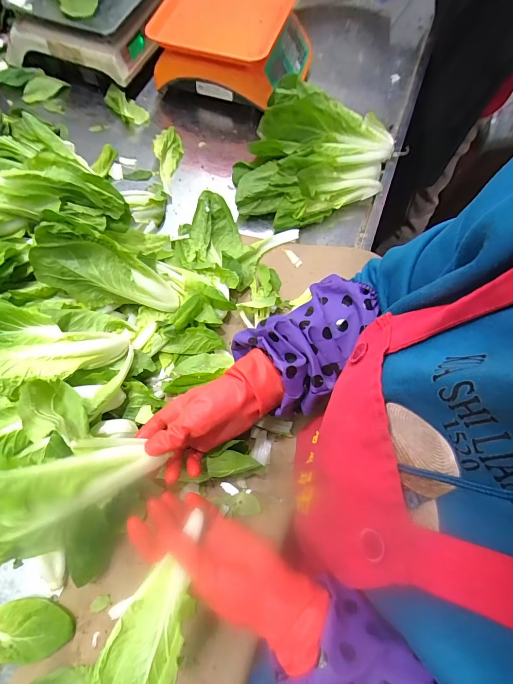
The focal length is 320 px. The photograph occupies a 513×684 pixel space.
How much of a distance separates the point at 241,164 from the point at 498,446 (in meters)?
0.653

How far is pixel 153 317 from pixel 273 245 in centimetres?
25.3

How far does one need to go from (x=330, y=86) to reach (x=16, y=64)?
2.522 feet

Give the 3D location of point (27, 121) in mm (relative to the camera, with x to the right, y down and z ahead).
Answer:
(-381, -353, 549)

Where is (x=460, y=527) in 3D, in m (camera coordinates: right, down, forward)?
(0.109, 0.103, 0.176)

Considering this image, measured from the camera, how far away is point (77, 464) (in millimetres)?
258

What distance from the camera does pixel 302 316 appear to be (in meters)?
0.356

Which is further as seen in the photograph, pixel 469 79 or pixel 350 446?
pixel 469 79

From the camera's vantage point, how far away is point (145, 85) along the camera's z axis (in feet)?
2.376

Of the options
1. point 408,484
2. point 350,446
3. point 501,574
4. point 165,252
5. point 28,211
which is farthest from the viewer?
point 165,252

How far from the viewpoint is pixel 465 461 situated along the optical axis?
0.598 feet

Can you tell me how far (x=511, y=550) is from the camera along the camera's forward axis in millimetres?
156

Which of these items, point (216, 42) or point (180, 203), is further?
point (216, 42)

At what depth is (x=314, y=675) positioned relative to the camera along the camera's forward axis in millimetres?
210

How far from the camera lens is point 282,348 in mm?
330

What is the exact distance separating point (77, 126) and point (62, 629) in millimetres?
873

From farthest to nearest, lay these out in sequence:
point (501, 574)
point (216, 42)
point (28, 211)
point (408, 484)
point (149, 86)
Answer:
1. point (216, 42)
2. point (149, 86)
3. point (28, 211)
4. point (408, 484)
5. point (501, 574)

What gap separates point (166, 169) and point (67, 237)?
0.298 m

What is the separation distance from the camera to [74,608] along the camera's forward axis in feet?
1.124

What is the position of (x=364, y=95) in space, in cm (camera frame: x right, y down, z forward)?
(27.3, -63.5, 99.2)

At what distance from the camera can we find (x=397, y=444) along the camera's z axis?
0.218 metres

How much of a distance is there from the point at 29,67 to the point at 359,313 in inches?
34.78

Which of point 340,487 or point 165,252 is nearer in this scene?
point 340,487
